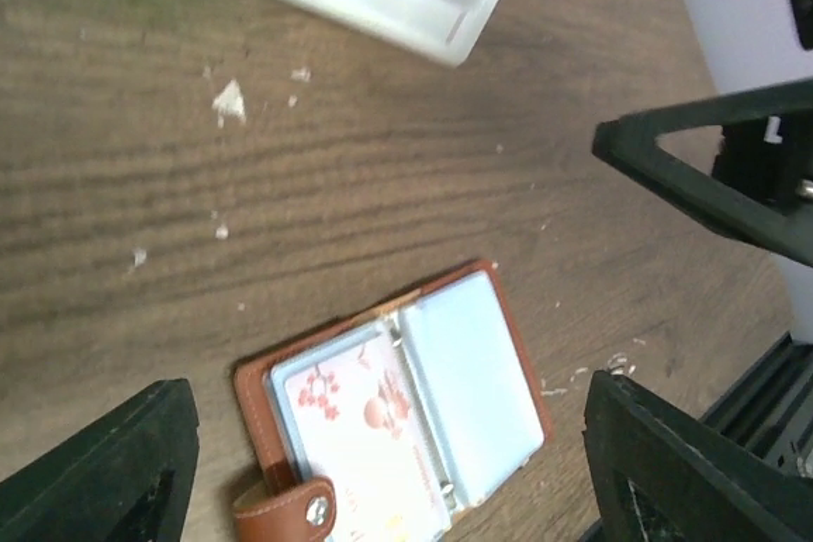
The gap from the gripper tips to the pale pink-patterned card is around 14 cm.
